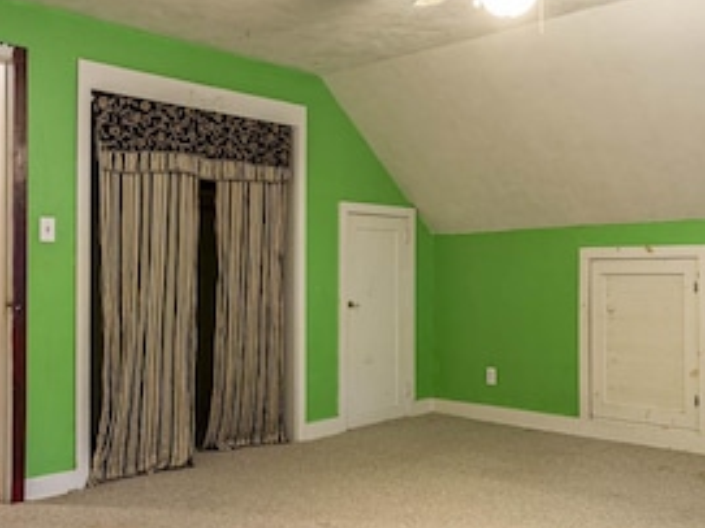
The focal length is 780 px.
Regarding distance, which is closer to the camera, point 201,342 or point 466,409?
point 201,342

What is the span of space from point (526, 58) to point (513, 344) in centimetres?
218

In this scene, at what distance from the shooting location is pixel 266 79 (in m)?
5.15

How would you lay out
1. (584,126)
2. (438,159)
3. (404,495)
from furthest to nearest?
(438,159) > (584,126) > (404,495)

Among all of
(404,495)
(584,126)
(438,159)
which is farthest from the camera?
(438,159)

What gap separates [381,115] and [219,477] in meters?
2.65

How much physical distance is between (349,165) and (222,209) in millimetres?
1162

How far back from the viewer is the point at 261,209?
5080 millimetres

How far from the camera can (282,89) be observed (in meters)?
5.24

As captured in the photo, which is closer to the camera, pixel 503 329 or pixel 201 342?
pixel 201 342

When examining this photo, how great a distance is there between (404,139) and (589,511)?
117 inches

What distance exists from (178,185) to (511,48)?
6.71 feet

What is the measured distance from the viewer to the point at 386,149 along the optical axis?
5.76m

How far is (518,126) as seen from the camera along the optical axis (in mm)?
4996

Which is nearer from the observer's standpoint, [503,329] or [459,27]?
[459,27]

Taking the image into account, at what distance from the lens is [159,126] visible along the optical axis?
4.57 metres

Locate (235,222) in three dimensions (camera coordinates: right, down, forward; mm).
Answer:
(-690, -242, 4940)

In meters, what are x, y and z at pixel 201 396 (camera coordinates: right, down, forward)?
(-0.92, 0.84, 4.98)

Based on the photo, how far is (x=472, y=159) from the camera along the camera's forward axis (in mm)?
5456

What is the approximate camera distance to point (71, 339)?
4.19 meters

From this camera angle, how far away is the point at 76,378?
4.18m

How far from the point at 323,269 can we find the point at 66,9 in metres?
2.17

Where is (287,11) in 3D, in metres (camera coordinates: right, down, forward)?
(-0.31, -1.27, 4.16)
